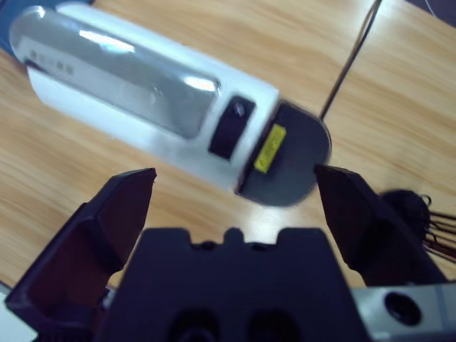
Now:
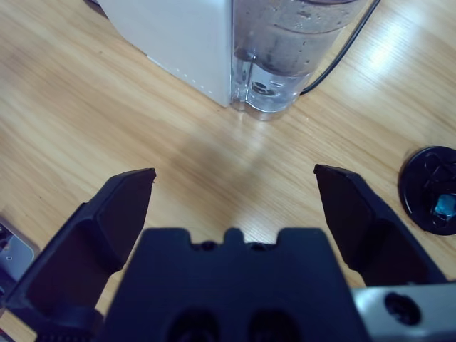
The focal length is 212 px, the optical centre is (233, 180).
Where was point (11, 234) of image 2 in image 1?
[109, 291]
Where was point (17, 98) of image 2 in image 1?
[84, 198]
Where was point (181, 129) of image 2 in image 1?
[205, 204]
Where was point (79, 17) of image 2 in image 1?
hidden
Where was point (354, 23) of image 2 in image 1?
[325, 97]
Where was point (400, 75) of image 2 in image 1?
[364, 136]
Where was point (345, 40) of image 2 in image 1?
[318, 115]
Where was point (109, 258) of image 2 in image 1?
on the gripper
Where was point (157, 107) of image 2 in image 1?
[186, 191]
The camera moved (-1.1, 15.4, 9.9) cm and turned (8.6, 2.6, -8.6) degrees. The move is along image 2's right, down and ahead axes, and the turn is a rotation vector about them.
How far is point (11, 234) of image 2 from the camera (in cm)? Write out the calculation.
Match in image 1: (109, 291)
Lens distortion: too large to triangulate
Depth ≈ 23.8 cm
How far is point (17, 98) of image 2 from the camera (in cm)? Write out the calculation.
Match in image 1: (84, 198)
Lens distortion: too large to triangulate
Depth ≈ 26.7 cm
